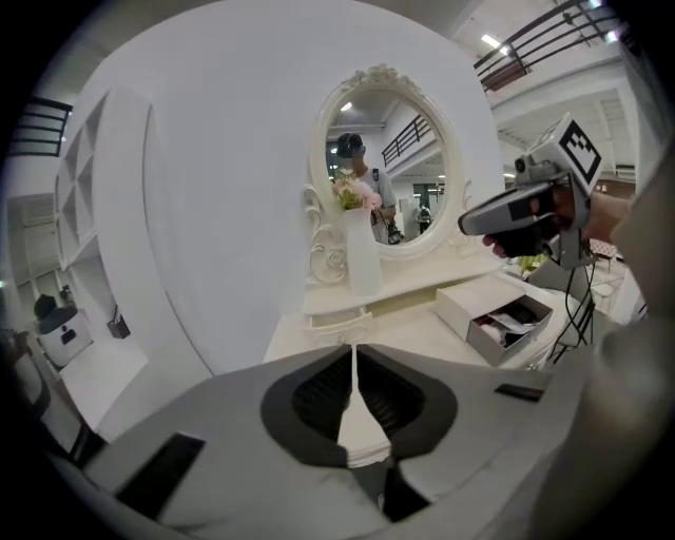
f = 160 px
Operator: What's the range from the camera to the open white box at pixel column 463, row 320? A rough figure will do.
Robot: Approximately 31 cm
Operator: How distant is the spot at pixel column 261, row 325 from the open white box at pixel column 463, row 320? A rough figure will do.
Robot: Approximately 68 cm
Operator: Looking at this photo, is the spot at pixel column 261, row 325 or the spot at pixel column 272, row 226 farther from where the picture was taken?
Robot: The spot at pixel column 261, row 325
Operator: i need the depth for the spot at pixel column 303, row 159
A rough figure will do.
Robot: Approximately 42 cm
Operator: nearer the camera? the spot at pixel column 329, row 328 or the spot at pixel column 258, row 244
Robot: The spot at pixel column 329, row 328
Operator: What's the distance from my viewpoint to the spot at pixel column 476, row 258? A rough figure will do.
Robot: Approximately 55 cm
